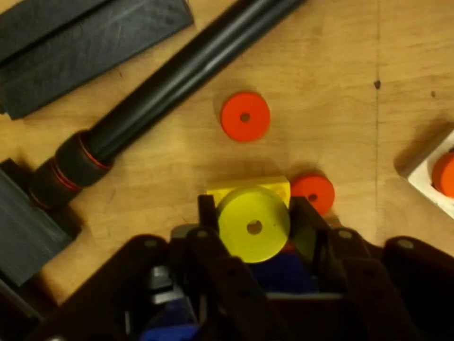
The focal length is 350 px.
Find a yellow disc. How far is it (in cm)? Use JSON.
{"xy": [253, 217], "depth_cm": 16.6}
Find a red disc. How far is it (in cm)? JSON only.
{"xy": [244, 114], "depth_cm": 25.7}
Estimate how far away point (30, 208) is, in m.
0.260
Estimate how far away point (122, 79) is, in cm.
26.0
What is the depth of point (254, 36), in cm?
21.2
